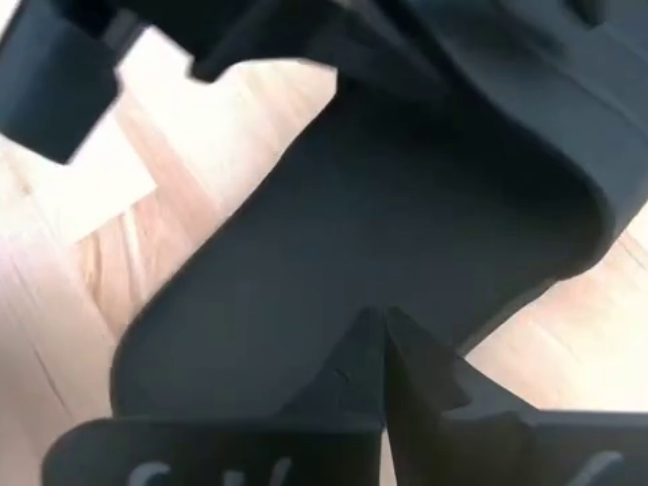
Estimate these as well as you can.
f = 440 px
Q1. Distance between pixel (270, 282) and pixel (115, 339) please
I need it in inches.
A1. 2.8 in

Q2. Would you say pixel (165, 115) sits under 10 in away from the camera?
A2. yes

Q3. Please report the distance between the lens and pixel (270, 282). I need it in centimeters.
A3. 17.0 cm

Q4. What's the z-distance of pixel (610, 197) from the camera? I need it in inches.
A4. 4.6 in

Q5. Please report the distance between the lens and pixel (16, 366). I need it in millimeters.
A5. 183 mm

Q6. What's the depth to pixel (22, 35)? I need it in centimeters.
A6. 8.6 cm

